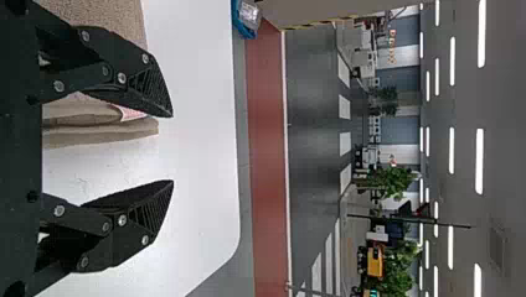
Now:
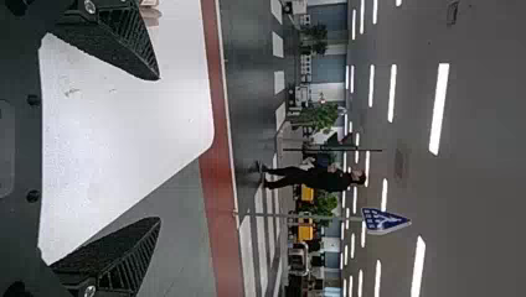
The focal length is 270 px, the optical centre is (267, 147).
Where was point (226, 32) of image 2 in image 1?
[291, 98]
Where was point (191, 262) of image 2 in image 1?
out of view
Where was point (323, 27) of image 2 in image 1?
[393, 89]
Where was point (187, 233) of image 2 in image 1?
out of view
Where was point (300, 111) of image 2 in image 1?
[368, 174]
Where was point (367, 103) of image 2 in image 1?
[448, 169]
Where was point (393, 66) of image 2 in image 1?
[479, 130]
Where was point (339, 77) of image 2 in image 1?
[412, 138]
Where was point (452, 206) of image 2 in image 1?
out of view
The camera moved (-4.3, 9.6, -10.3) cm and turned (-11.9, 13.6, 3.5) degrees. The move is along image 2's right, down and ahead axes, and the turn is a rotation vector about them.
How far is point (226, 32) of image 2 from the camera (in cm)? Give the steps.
Same point in image 1: (291, 98)
Lens distortion: small
Corrected for the turn = (291, 98) rotated by (11.9, -13.6, -3.5) degrees = (221, 36)
Parallax in x = 221 - 226 = -5 px, too small to triangulate
Depth by eye ~ 320.8 cm
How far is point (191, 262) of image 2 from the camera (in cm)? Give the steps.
Same point in image 1: out of view, so can't triangulate
Depth by eye ~ 228.8 cm
